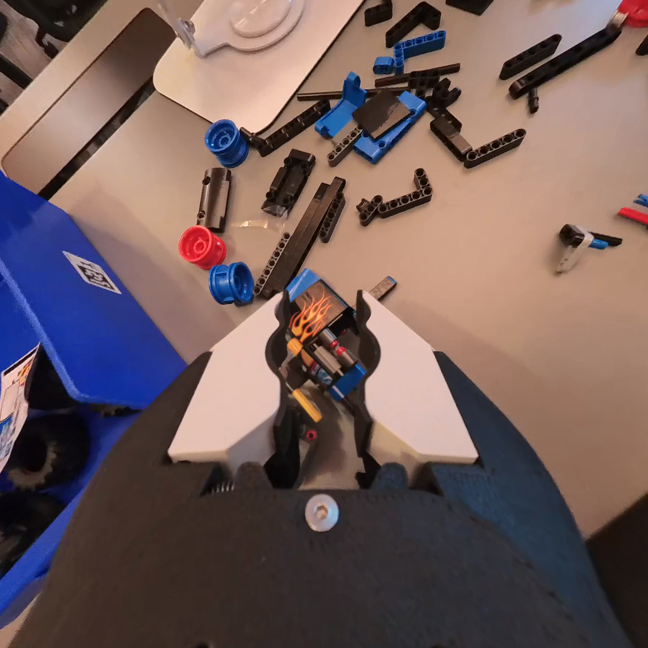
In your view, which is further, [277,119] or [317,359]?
[277,119]

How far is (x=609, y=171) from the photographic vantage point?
0.565ft

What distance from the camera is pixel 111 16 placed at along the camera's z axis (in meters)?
0.326

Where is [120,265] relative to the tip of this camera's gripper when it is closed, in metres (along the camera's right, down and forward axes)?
(-0.192, -0.040, 0.104)

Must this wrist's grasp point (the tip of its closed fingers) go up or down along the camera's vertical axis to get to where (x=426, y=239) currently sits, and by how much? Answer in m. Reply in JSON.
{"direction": "up", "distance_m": 0.044}

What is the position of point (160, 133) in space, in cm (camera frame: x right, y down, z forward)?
(-16.4, -19.2, 27.3)

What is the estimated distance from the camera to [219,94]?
258 millimetres

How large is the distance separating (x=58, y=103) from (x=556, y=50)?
0.501 m

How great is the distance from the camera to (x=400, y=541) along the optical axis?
46 mm

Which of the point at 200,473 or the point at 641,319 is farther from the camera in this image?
the point at 641,319

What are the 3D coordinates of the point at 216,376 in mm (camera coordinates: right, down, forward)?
(-33, 16, 83)

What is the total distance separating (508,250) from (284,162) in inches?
7.13

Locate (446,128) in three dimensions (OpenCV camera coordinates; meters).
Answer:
(0.087, -0.140, 0.195)

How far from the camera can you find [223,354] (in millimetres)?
92

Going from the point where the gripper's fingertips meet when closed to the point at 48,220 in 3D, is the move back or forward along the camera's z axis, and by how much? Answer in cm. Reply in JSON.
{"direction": "forward", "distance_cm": 8.1}

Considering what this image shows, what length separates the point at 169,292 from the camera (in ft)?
0.780

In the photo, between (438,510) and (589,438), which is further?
(589,438)

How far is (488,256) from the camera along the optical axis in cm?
18.1

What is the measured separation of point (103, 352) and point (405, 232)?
0.203 m

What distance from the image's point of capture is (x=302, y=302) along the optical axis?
0.493ft

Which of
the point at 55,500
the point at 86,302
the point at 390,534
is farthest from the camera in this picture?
the point at 55,500

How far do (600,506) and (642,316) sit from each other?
10.8 centimetres

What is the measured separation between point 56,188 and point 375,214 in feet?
1.198

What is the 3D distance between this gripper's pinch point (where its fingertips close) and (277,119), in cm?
19.4

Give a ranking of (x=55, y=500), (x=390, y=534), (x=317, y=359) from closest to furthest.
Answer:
(x=390, y=534) < (x=317, y=359) < (x=55, y=500)

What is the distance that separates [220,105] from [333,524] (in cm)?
33.3

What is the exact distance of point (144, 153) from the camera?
27.4cm
